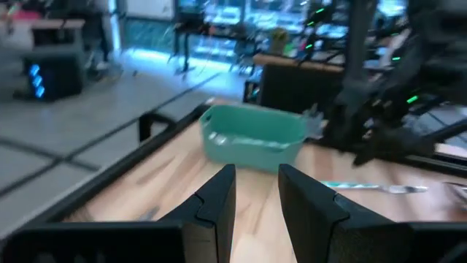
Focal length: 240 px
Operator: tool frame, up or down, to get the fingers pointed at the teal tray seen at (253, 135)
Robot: down
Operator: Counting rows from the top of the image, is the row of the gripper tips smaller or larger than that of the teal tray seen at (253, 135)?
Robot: larger
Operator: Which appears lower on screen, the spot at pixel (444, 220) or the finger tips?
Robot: the spot at pixel (444, 220)
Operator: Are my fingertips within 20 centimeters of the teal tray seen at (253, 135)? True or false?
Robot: false
